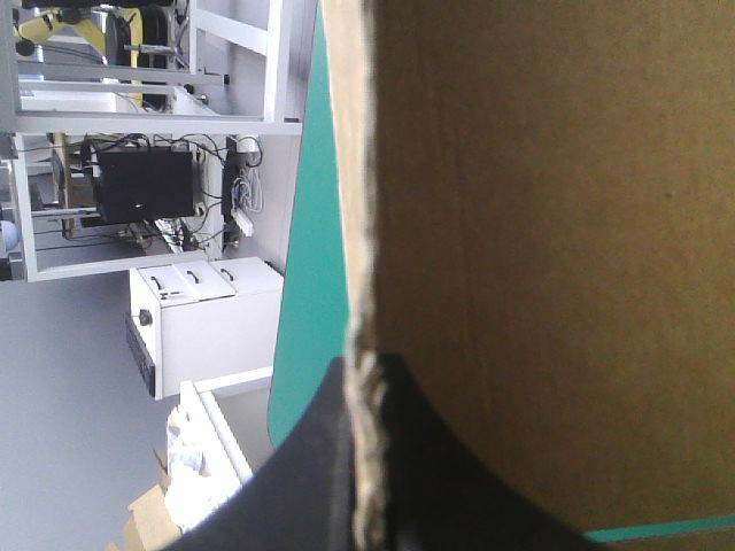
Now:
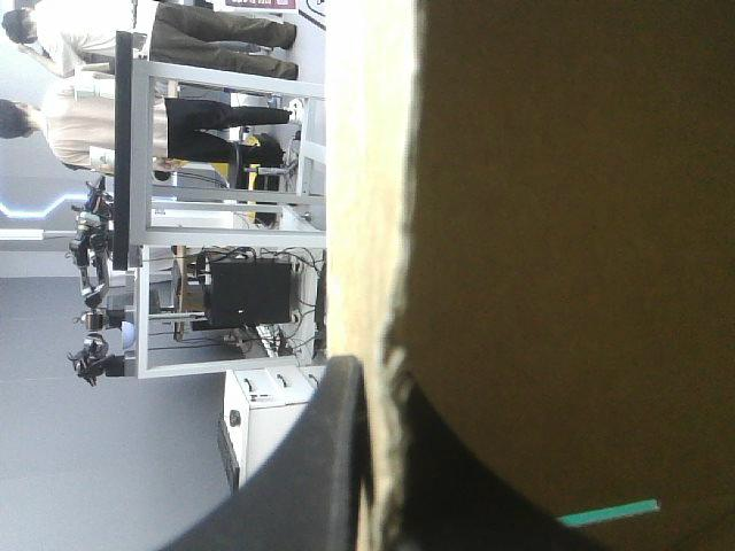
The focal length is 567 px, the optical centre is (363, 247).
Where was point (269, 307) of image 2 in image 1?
[169, 200]
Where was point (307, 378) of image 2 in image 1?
[219, 272]
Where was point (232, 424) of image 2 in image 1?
[142, 323]
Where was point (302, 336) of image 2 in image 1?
[209, 230]
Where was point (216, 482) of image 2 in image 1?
[129, 380]
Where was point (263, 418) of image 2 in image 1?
[177, 316]
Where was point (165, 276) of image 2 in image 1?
[44, 167]
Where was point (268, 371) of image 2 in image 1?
[176, 267]
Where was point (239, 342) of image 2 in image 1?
[139, 238]
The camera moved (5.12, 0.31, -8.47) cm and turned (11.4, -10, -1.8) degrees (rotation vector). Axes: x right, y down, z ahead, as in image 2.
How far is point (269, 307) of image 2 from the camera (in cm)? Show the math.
In image 1: (169, 200)
Lens distortion: small
Corrected for the turn = (169, 200) rotated by (-11.4, 10, 1.8) degrees = (274, 309)
Shift in x = 274 − 269 = 5 px, too small to triangulate
Depth ≈ 358.8 cm
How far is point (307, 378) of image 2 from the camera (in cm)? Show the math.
In image 1: (219, 272)
Lens distortion: small
Corrected for the turn = (219, 272) rotated by (-11.4, 10, 1.8) degrees = (316, 382)
Shift in x = 316 − 307 = 9 px, too small to triangulate
Depth ≈ 286.6 cm
